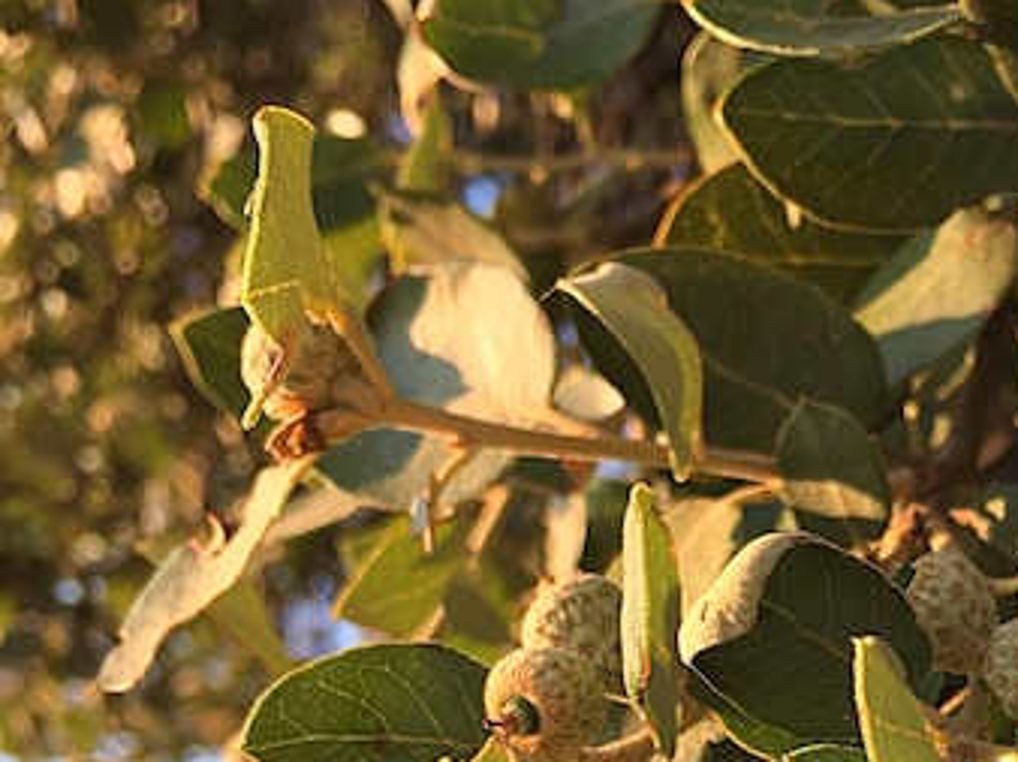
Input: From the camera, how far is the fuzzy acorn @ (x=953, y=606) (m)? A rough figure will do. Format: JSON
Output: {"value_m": 0.29}
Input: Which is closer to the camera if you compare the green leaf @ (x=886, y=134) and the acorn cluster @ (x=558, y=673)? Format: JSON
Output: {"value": "acorn cluster"}
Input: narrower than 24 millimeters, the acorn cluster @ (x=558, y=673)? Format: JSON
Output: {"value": true}
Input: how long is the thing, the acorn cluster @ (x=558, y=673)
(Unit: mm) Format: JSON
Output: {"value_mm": 20}
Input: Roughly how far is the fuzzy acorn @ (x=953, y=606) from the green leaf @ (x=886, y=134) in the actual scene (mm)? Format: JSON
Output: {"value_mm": 92}
